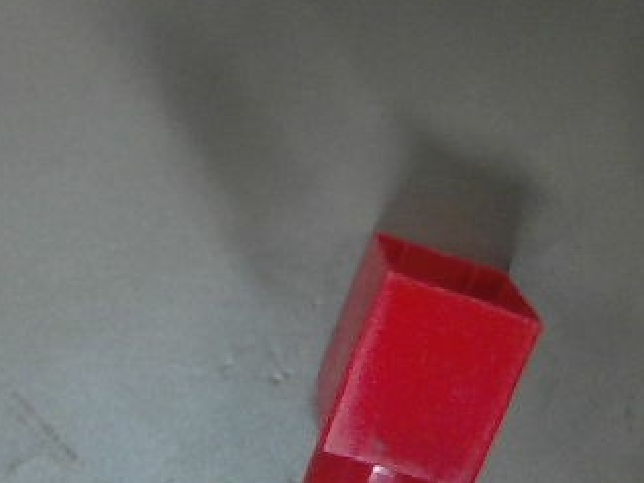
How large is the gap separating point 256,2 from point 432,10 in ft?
0.117

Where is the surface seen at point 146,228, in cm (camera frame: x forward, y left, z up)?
(19.2, 3.7, 0.3)

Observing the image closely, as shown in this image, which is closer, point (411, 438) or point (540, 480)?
point (411, 438)

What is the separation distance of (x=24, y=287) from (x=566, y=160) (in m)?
0.117

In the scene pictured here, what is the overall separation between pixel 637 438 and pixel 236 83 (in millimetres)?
120

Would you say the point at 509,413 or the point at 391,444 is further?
the point at 509,413

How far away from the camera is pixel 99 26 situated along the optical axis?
0.181 meters

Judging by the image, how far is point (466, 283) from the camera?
17.6 centimetres

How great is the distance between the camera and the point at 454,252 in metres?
0.195

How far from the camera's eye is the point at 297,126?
187 millimetres

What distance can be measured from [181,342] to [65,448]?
0.036 meters

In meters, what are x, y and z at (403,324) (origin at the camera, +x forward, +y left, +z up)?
(0.165, -0.015, -0.015)

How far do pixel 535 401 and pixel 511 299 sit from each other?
0.039 meters

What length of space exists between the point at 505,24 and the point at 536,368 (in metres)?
0.076

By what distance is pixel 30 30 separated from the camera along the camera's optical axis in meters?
0.181

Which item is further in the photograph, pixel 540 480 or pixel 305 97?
pixel 540 480

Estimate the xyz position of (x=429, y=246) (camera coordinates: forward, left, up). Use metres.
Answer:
(0.195, -0.023, -0.001)

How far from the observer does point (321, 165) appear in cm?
18.9

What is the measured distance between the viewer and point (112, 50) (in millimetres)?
182

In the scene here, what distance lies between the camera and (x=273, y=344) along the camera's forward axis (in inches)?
7.88

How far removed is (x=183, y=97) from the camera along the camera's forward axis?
0.185 m
